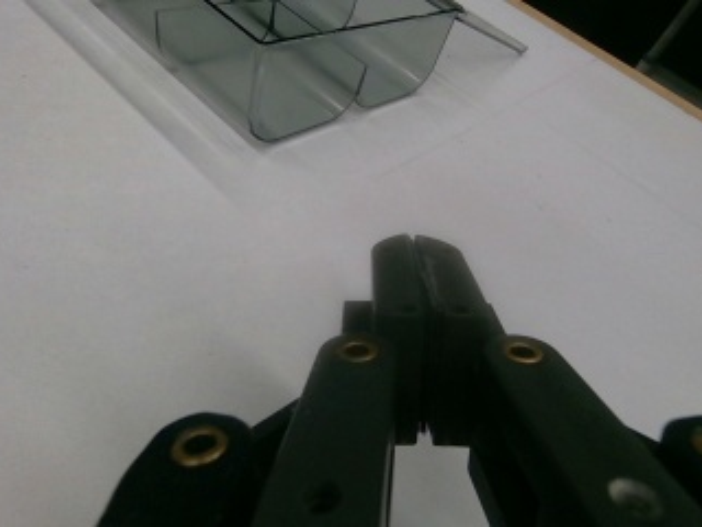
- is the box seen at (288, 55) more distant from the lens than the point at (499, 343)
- Yes.
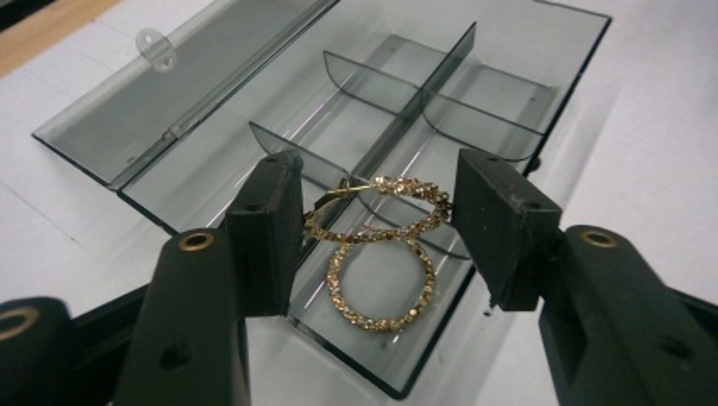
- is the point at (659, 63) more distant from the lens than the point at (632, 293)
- Yes.
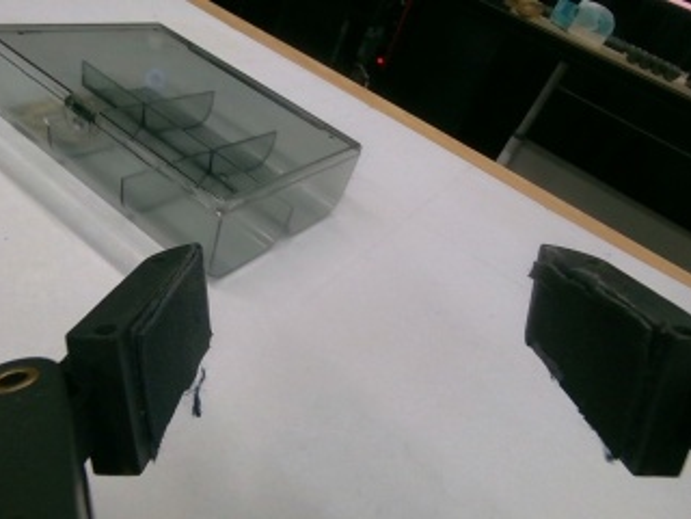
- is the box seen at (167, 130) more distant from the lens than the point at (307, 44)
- No.
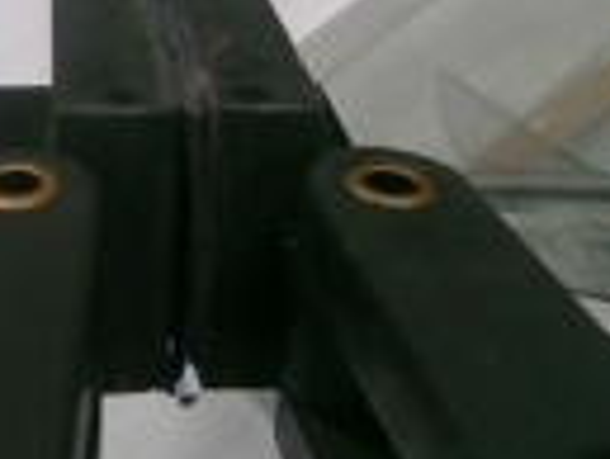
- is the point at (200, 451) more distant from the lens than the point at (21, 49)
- No.
